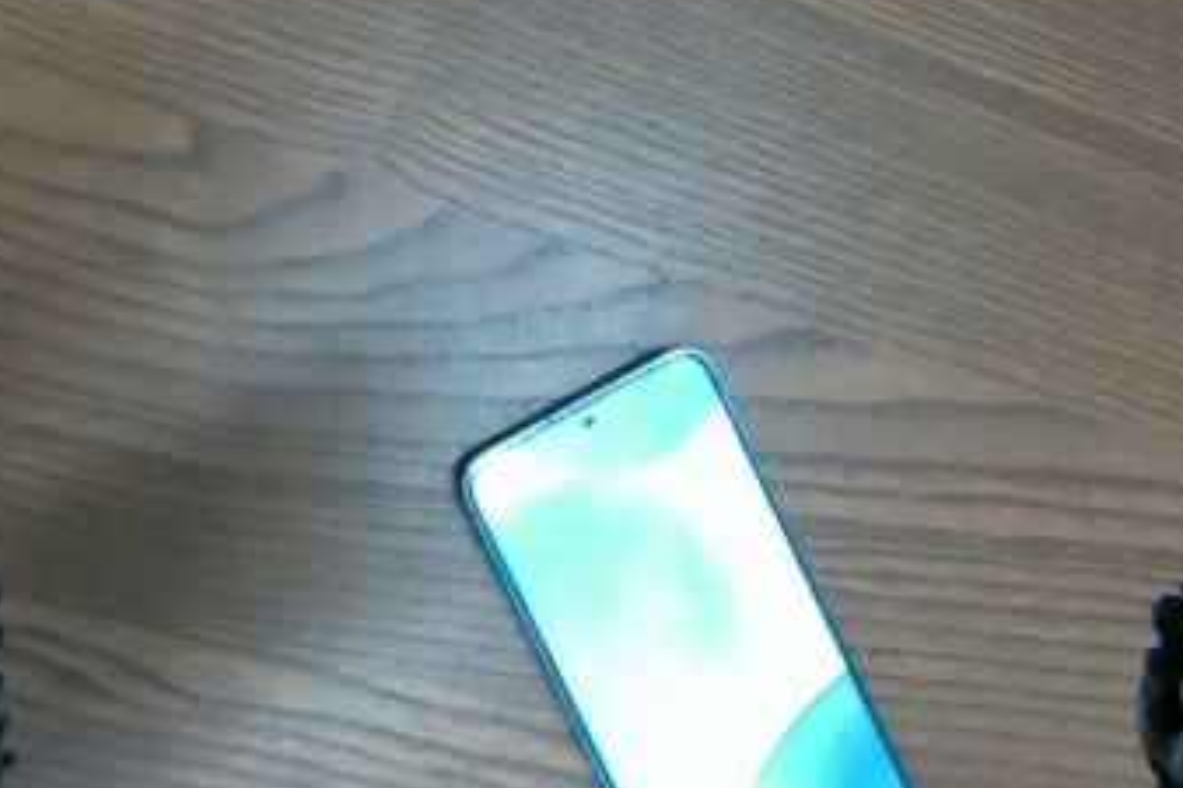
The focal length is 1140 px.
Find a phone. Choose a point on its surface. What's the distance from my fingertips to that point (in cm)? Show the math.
Where the fingertips would meet: pixel (527, 646), depth ≈ 9.5 cm
Phone: pixel (617, 492), depth ≈ 29.8 cm
Ahead = object depth - fingertip depth = 29.8 - 9.5 = 20.3 cm
Right of the fingertips ≈ 2.2 cm
Down from the fingertips ≈ 3.1 cm
Distance = sqrt(ahead^2 + right^2 + down^2) = sqrt(20.3^2 + 2.2^2 + 3.1^2) = 20.7 cm
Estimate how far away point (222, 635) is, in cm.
27.9
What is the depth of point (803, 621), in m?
0.306
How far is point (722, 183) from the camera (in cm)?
32.4
